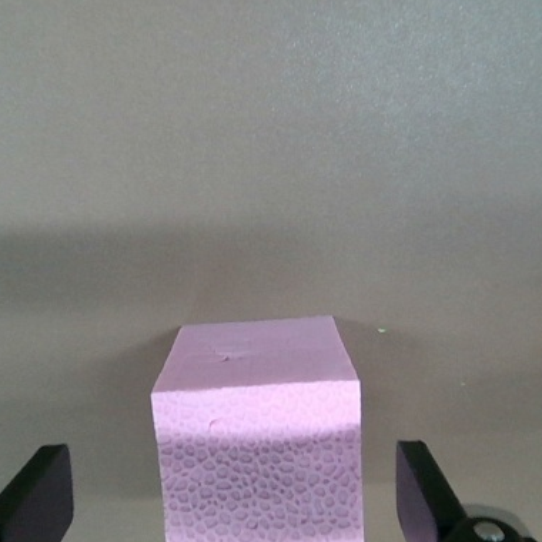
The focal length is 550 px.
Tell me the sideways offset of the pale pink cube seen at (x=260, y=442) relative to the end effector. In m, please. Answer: 0.008 m right.
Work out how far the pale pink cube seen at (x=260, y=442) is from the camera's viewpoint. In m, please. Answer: Approximately 0.158 m.
